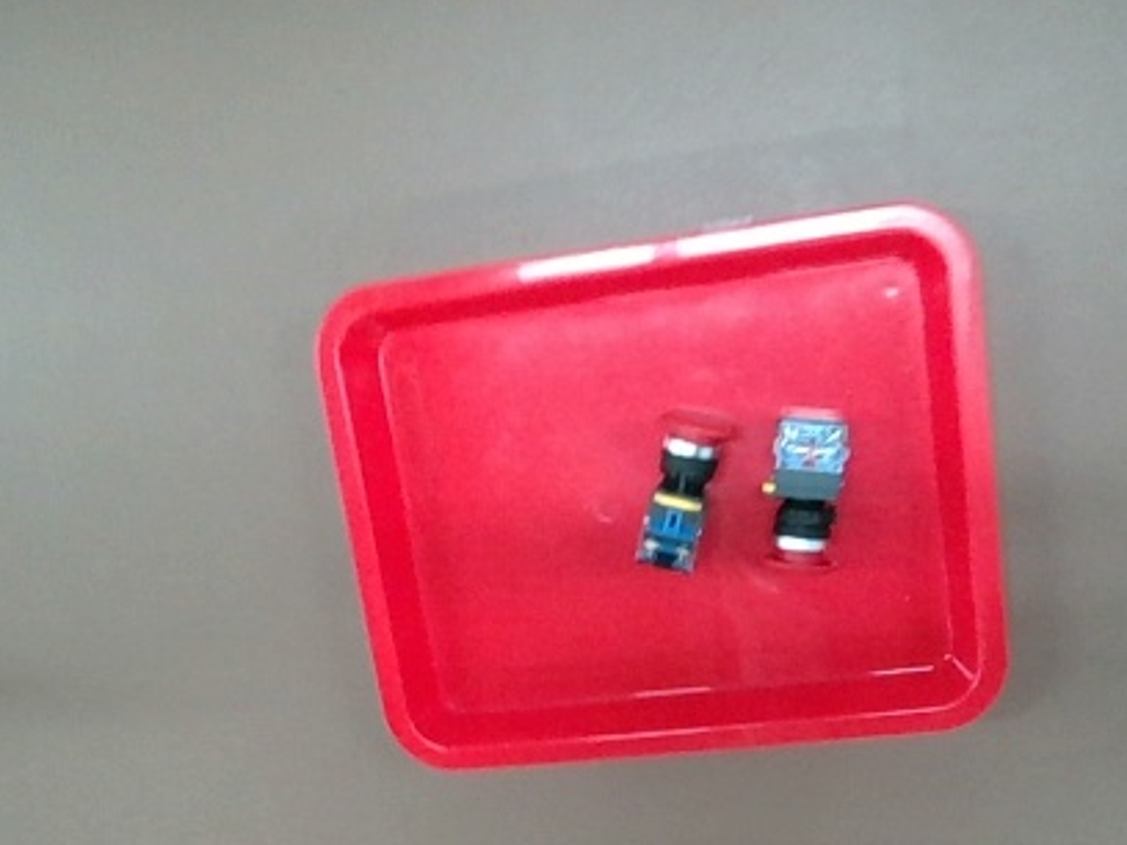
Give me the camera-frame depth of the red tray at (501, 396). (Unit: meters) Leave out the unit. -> 0.570
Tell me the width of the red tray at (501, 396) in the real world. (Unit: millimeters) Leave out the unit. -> 329
